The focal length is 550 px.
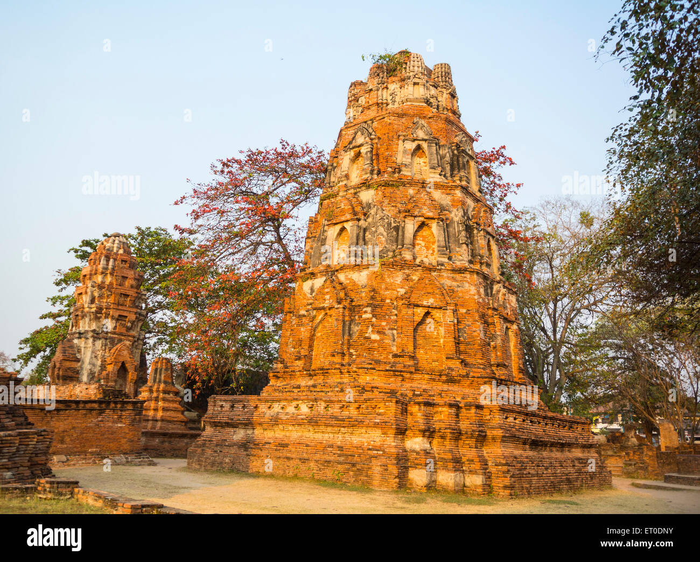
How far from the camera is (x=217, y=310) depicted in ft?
61.0

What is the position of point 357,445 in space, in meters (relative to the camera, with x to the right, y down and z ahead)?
(0.17, 3.82, 12.70)

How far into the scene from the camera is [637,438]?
30.1 metres

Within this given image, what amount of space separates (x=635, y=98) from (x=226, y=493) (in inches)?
416

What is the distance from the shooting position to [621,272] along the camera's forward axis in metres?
14.0

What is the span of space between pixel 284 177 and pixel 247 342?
7.68 meters

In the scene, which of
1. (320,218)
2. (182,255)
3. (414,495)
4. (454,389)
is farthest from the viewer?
(182,255)

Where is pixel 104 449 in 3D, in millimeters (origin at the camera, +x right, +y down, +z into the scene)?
(-7780, 5337, 17359)

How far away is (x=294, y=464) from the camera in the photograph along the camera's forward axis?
13.7m

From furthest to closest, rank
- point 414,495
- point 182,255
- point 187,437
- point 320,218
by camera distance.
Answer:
point 182,255 → point 187,437 → point 320,218 → point 414,495

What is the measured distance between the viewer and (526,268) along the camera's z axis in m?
24.6

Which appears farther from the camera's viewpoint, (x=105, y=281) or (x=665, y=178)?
(x=105, y=281)

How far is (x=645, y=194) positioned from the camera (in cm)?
1159

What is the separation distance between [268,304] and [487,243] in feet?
26.8

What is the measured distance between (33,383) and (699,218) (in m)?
39.2

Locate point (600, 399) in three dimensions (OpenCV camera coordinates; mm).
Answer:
(13010, 6162, 28406)

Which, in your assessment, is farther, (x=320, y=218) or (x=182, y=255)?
(x=182, y=255)

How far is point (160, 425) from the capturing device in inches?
911

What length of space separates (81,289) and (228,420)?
12.6 metres

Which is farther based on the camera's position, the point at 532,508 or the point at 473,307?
the point at 473,307

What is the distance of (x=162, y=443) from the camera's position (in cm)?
2266

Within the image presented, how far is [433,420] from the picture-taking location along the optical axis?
13.0m

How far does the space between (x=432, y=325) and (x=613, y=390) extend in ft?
62.6
